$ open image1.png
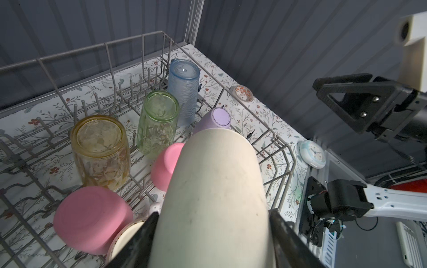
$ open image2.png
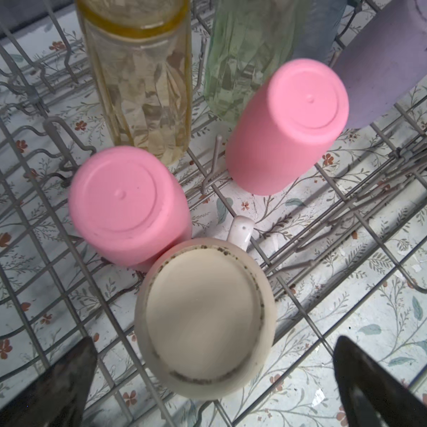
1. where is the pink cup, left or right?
right
